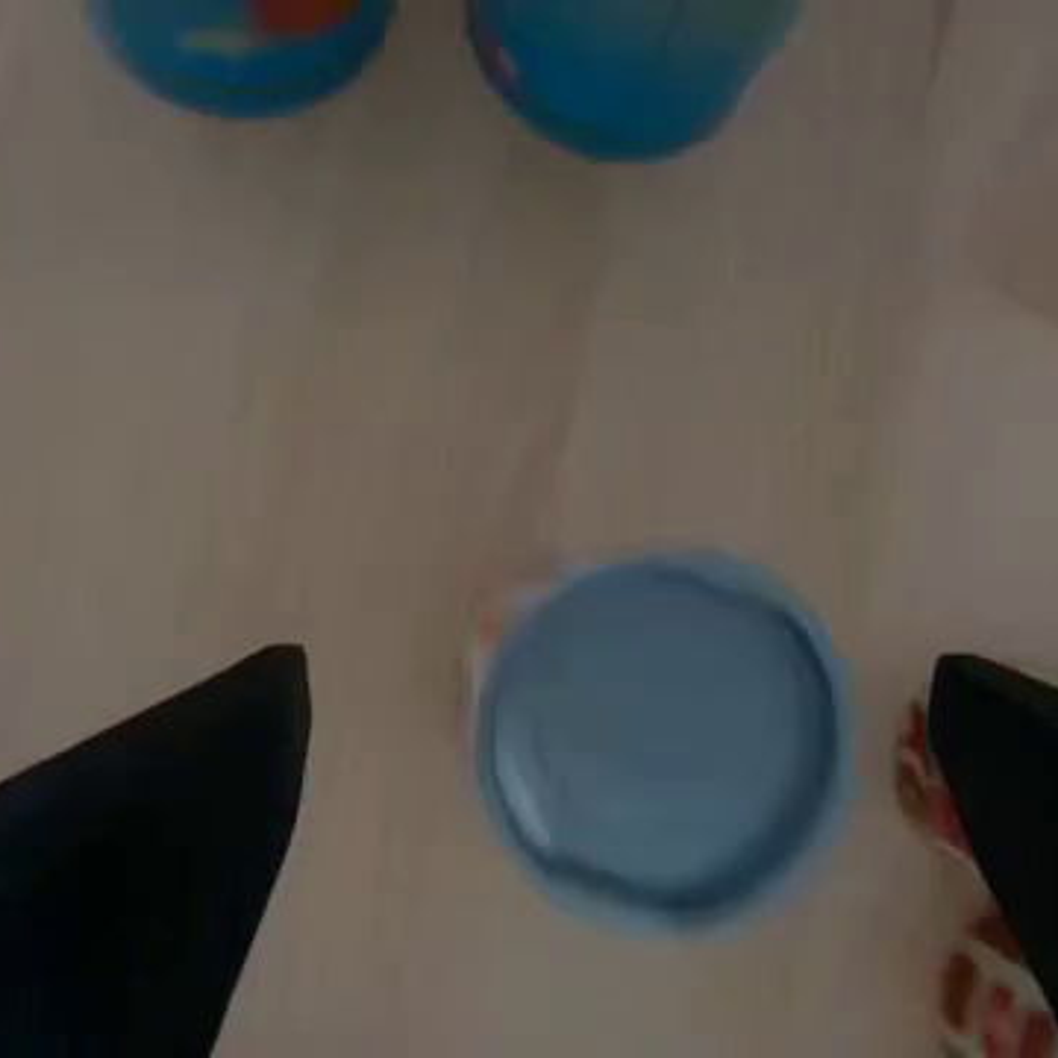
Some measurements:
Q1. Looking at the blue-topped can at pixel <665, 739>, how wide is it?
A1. Approximately 6.5 cm

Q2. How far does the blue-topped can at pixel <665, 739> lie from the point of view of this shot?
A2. Approximately 15.9 cm

